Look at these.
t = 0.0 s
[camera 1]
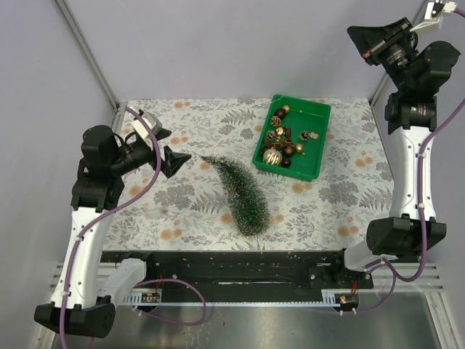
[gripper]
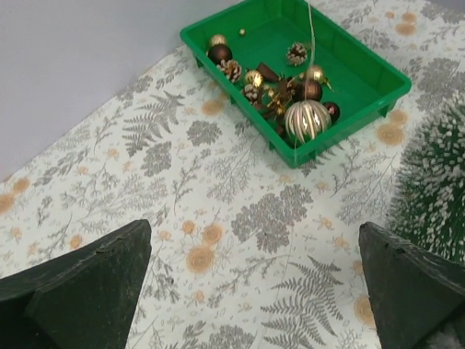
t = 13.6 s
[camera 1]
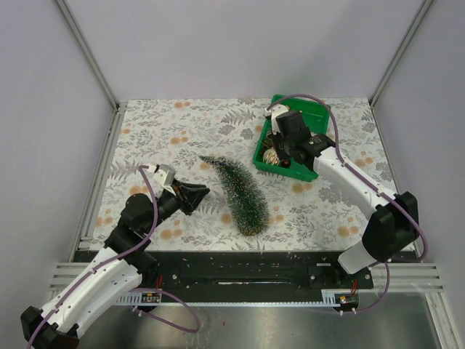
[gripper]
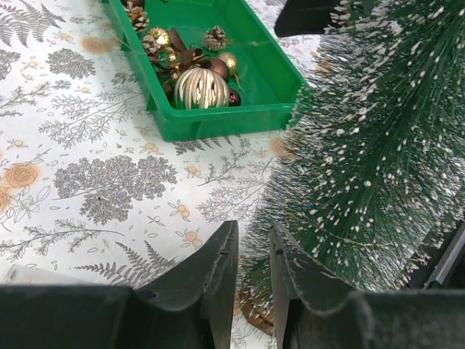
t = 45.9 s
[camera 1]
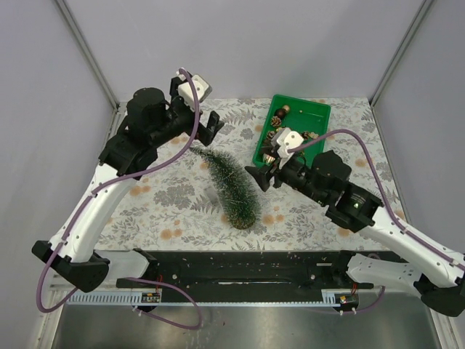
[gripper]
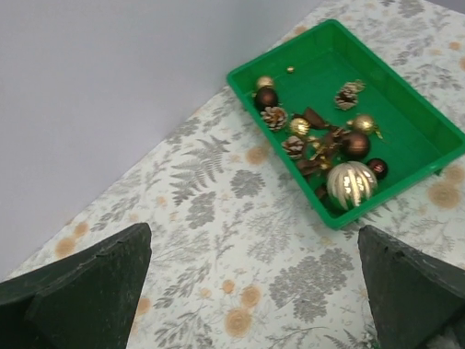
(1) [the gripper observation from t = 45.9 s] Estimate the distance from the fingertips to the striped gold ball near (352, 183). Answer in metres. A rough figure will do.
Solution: 0.39 meters
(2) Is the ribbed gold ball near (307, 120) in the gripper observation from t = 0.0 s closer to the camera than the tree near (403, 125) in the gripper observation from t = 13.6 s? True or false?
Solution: false
